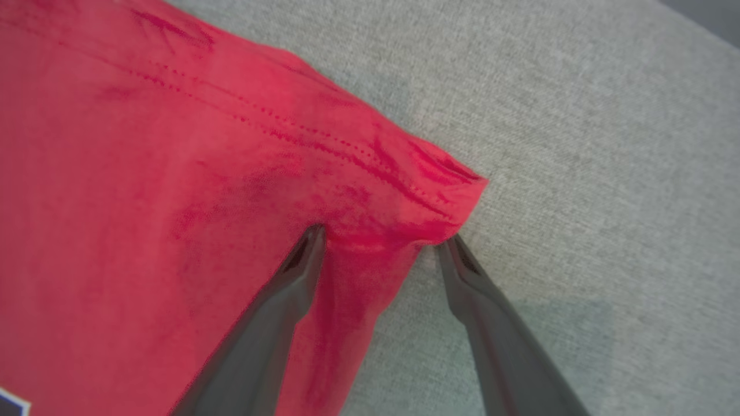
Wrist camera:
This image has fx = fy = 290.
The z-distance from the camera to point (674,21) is 9.8 centimetres.
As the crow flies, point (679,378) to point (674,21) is 13.3 centimetres.
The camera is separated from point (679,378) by 9.6 centimetres.
